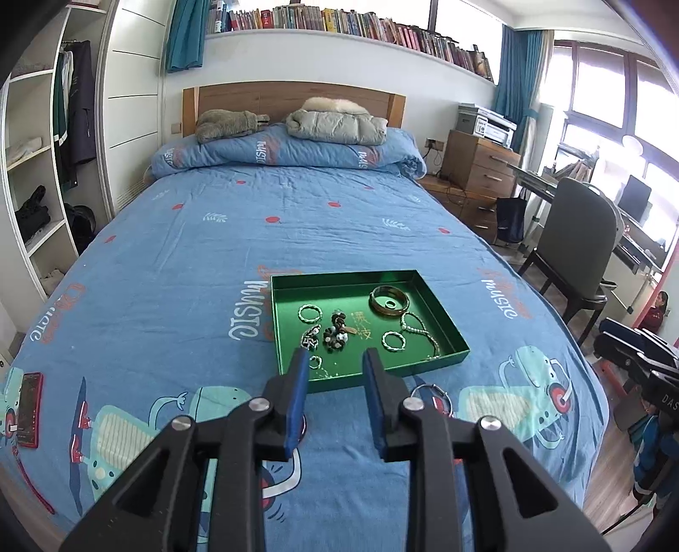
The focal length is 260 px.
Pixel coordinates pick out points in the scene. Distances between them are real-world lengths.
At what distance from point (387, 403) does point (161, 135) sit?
2190 mm

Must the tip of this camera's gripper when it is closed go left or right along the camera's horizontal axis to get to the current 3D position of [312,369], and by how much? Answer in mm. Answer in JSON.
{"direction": "left", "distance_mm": 35}

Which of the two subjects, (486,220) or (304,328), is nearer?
(304,328)

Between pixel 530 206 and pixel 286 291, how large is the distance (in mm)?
2140

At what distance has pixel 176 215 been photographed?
0.715 meters

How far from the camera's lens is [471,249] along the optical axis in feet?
2.486

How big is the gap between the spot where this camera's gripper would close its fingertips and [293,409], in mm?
56

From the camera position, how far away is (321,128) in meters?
1.180

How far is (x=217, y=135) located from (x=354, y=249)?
3.531ft

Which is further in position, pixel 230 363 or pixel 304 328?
pixel 304 328

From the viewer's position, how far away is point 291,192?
93.7cm

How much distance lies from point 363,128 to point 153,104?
149.7cm

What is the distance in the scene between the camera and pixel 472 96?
4.977 feet

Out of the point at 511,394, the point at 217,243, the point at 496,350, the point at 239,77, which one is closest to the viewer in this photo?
the point at 511,394

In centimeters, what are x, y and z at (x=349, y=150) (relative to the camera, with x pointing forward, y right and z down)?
(127.7, 7.4, -73.1)

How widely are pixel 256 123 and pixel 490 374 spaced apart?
1.482 meters

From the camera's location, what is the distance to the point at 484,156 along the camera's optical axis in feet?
4.897

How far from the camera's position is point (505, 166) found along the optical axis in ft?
5.074

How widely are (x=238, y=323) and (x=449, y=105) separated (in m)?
2.182

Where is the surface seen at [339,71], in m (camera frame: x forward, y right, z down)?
(1.362, 0.025, -1.487)

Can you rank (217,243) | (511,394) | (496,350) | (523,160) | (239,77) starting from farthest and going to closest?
(523,160)
(239,77)
(217,243)
(496,350)
(511,394)

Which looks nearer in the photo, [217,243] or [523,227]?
[217,243]

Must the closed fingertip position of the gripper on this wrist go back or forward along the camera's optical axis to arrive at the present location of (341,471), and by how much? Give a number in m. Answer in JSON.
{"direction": "forward", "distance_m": 0.129}

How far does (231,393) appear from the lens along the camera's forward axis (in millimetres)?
317

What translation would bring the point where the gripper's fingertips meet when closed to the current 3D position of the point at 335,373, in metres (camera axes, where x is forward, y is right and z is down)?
(0.232, 0.000, 0.090)

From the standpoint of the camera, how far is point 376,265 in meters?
0.606

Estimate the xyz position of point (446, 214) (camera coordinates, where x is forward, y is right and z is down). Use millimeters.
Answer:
(1045, 486, -316)
